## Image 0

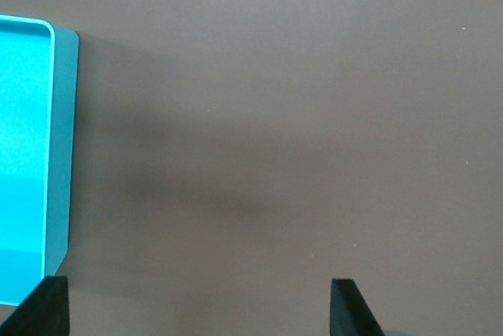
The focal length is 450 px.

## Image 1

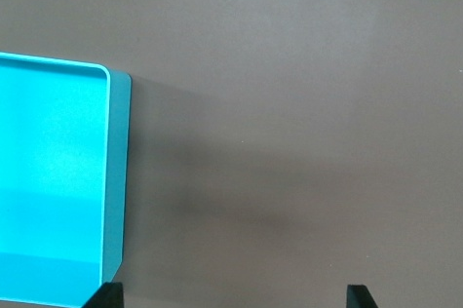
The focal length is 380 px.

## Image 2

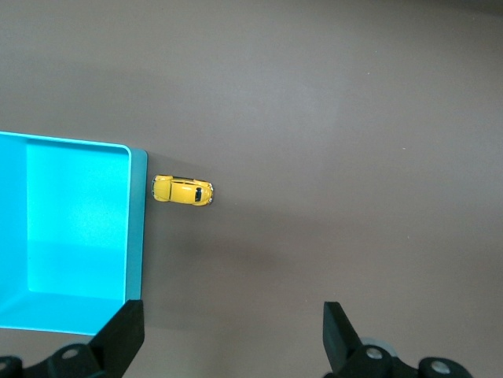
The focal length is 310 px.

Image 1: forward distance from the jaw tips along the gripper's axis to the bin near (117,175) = 35.7 cm.
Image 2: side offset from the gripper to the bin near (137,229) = 19.6 cm left.
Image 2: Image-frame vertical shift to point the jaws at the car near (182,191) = Up.
